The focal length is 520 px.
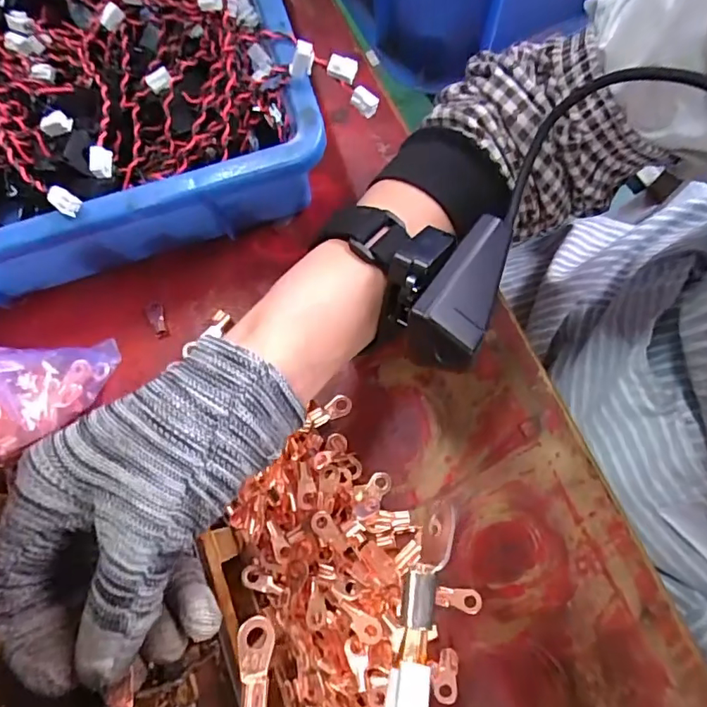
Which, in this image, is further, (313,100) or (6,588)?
(313,100)

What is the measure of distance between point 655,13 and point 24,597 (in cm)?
32.2

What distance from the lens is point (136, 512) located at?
0.160m

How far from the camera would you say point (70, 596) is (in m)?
0.185

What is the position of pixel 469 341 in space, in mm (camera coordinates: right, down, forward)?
(45, -5, 199)

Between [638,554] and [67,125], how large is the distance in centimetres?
38.5

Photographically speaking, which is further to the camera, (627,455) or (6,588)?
(627,455)

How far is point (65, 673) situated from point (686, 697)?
0.277 meters

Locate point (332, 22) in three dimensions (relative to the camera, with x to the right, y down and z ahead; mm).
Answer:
(-15, -243, 380)

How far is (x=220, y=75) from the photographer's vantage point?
0.935ft

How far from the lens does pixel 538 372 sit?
29.7 centimetres

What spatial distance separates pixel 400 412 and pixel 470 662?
0.435ft

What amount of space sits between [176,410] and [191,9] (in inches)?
10.34

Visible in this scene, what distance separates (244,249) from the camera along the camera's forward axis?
337mm

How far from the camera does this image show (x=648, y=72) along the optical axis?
0.212 meters

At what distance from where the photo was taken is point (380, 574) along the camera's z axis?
0.883 feet

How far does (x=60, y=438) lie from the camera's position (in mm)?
172

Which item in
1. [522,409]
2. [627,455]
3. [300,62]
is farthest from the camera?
[627,455]

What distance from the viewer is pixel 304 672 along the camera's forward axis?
10.29 inches

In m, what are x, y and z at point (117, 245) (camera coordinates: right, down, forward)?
(-0.137, -0.063, 0.299)

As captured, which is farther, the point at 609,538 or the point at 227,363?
the point at 609,538

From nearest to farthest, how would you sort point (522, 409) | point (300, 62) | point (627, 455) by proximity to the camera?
point (300, 62), point (522, 409), point (627, 455)

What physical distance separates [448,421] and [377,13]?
311 millimetres
